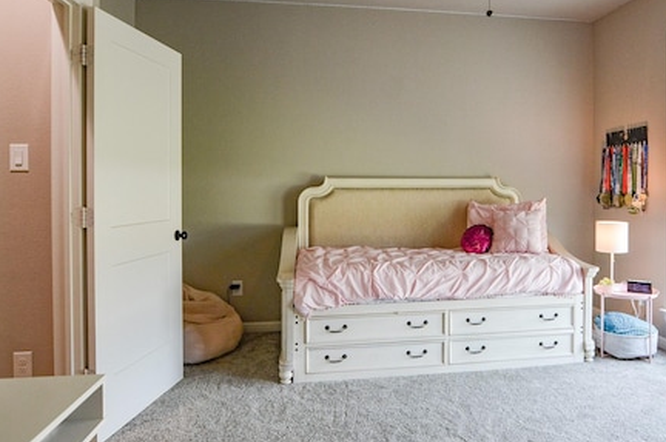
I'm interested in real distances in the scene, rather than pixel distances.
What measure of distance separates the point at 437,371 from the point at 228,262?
1902mm

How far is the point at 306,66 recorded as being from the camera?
12.3 feet

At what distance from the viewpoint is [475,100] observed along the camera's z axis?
12.5 ft

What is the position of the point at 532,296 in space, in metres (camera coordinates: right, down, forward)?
(1.34, 0.50, 2.87)

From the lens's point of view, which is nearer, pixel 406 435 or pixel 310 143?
pixel 406 435

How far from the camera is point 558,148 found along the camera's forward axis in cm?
384

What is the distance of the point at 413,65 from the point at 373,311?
2.20 m

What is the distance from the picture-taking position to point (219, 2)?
368 cm

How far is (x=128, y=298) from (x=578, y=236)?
362cm

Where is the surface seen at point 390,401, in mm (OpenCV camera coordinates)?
(337, 993, 2544)

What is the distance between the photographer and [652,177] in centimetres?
309

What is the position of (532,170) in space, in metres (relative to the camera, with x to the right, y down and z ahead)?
(1.84, -0.47, 3.87)

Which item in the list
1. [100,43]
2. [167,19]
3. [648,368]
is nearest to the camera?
[100,43]

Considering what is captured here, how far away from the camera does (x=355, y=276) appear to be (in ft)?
9.10

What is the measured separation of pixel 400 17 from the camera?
3713 millimetres

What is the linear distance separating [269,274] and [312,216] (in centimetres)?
62

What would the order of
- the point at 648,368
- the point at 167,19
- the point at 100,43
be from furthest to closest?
the point at 167,19 > the point at 648,368 > the point at 100,43

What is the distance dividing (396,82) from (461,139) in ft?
2.52

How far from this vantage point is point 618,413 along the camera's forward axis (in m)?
2.24

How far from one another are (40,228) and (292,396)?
5.10 ft

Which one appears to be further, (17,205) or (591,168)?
(591,168)

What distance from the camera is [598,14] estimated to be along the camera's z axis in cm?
357

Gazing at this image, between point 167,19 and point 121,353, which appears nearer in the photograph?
point 121,353
